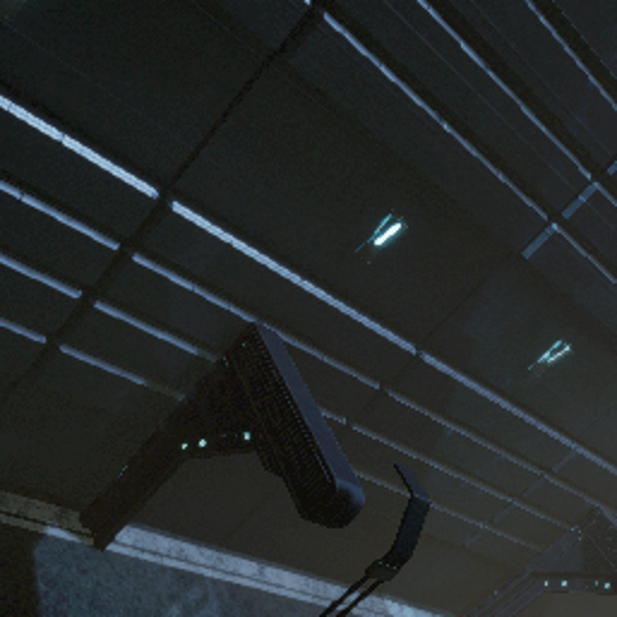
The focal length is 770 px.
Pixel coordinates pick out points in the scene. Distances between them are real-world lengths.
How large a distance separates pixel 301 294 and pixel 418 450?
18.6 ft

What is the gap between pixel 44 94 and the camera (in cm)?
919

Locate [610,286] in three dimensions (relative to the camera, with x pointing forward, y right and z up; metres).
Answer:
(15.11, 5.55, 0.41)

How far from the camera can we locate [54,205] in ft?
32.9

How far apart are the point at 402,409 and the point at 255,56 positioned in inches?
302

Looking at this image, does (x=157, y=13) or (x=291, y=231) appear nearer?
(x=157, y=13)

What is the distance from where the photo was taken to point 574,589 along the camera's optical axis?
1980 cm

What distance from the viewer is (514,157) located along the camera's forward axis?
12.4 meters

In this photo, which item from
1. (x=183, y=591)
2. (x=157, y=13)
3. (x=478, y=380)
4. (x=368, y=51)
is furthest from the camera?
(x=478, y=380)

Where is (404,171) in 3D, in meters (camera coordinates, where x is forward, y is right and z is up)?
(11.98, 1.40, 2.09)

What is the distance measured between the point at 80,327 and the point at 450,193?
6056 mm

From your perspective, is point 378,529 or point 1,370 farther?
point 378,529

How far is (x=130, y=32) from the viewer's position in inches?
361

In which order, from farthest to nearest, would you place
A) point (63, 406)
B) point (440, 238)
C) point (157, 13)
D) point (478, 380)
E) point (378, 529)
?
1. point (378, 529)
2. point (478, 380)
3. point (440, 238)
4. point (63, 406)
5. point (157, 13)

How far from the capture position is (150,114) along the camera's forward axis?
32.4 ft

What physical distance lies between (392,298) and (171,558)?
647 cm

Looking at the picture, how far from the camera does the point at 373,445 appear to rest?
15393 millimetres

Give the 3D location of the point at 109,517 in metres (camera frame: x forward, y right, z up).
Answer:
(13.22, -3.56, -3.68)

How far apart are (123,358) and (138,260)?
1808mm

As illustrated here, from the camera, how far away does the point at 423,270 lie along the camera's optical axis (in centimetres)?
1336

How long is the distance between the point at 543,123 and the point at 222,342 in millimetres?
6078

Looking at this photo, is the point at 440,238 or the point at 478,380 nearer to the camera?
the point at 440,238

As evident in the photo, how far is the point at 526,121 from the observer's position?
1202cm
